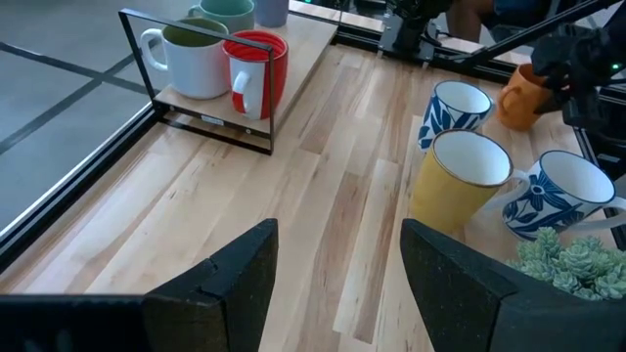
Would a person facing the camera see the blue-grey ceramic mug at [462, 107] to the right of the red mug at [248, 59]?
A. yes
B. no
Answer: B.
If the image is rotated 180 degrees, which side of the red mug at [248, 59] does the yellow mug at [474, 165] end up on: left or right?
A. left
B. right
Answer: A.
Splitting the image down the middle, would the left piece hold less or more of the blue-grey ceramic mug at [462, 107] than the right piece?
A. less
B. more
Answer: A.
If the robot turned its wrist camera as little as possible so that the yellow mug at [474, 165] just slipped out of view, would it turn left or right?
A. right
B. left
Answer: B.
